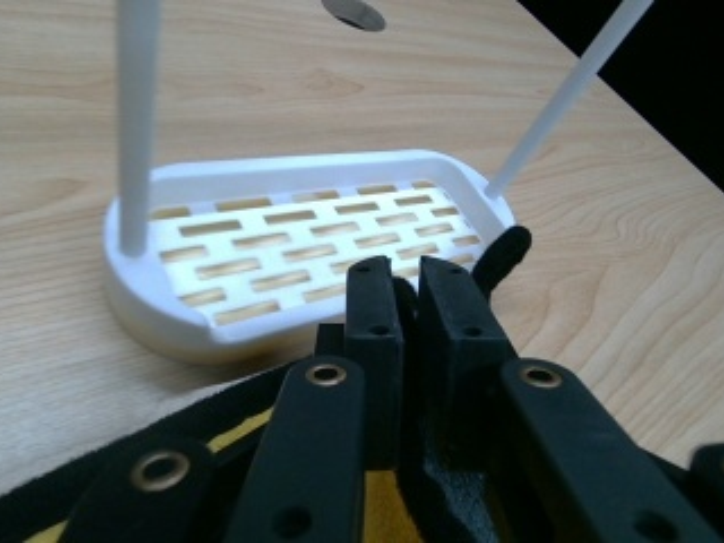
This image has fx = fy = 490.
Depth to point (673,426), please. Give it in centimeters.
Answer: It's 21.6 cm away.
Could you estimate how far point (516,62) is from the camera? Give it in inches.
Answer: Somewhere near 16.2 in.
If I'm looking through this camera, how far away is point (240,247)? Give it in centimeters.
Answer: 17.2 cm, roughly.
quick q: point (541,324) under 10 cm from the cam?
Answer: No.
